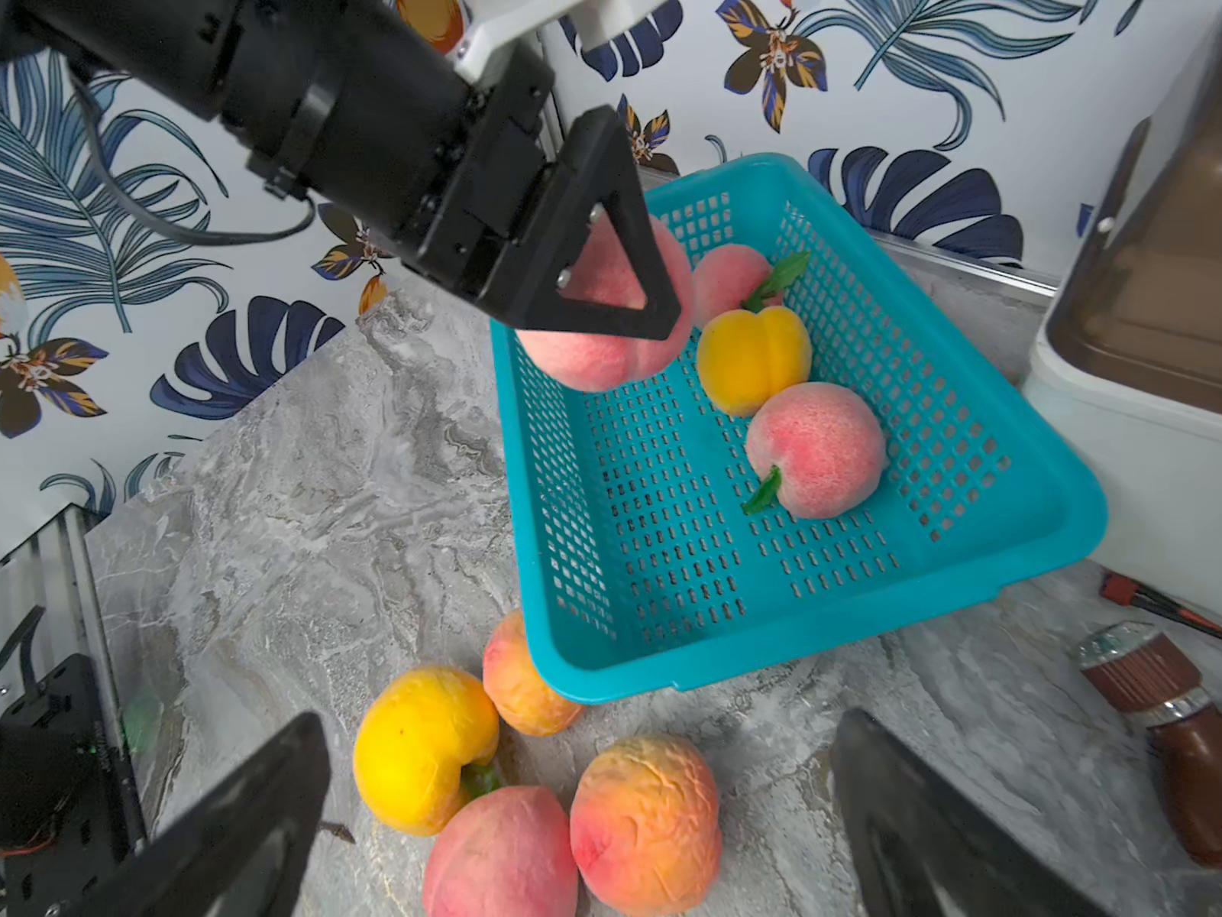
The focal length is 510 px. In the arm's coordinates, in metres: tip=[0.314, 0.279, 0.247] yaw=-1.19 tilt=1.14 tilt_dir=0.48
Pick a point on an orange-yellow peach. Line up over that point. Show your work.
Orange-yellow peach: at (645, 807)
Spot straight below the gripper: (670, 821)
Gap right in the image ≈ -0.010 m
Gap up in the image ≈ 0.004 m
Image right, in the arm's axes = (cos(yaw), sin(yaw)) = (cos(-1.19), sin(-1.19)) = (0.372, -0.928)
Image up, in the arm's axes = (-sin(yaw), cos(yaw)) = (0.928, 0.372)
Move = gap right · image right + gap up · image up = -0.010 · (0.372, -0.928) + 0.004 · (0.928, 0.372) = (0.000, 0.011) m
Goal = tip + move = (0.314, 0.279) + (0.000, 0.011) = (0.314, 0.290) m
Length of the move = √(0.000² + 0.011²) = 0.011 m
Lined up before moving (within 0.02 m)? 0.011 < 0.02, so yes
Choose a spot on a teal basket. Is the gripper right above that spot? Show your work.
Teal basket: at (681, 594)
Spot straight below the gripper: (670, 821)
Gap right in the image ≈ 0.014 m
Gap up in the image ≈ 0.121 m
Image right, in the arm's axes = (cos(yaw), sin(yaw)) = (cos(-1.19), sin(-1.19)) = (0.372, -0.928)
Image up, in the arm's axes = (-sin(yaw), cos(yaw)) = (0.928, 0.372)
Move = gap right · image right + gap up · image up = 0.014 · (0.372, -0.928) + 0.121 · (0.928, 0.372) = (0.117, 0.032) m
Goal = tip + move = (0.314, 0.279) + (0.117, 0.032) = (0.431, 0.311) m
Length of the move = √(0.117² + 0.032²) = 0.121 m
Lined up (within 0.02 m)? 0.121 ≥ 0.02, so no
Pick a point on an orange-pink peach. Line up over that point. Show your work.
Orange-pink peach: at (498, 870)
Spot straight below the gripper: (670, 821)
Gap right in the image ≈ -0.076 m
Gap up in the image ≈ -0.017 m
Image right, in the arm's axes = (cos(yaw), sin(yaw)) = (cos(-1.19), sin(-1.19)) = (0.372, -0.928)
Image up, in the arm's axes = (-sin(yaw), cos(yaw)) = (0.928, 0.372)
Move = gap right · image right + gap up · image up = -0.076 · (0.372, -0.928) + (-0.017) · (0.928, 0.372) = (-0.044, 0.064) m
Goal = tip + move = (0.314, 0.279) + (-0.044, 0.064) = (0.270, 0.343) m
Length of the move = √((-0.044)² + 0.064²) = 0.078 m
Lined up before moving (within 0.02 m)? 0.078 ≥ 0.02, so no
